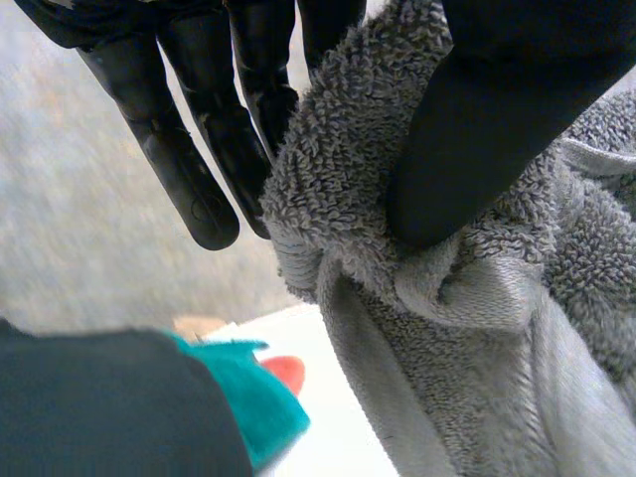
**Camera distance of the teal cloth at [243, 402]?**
35.7 cm

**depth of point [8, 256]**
56.5 cm

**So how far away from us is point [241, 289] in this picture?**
66.2 cm

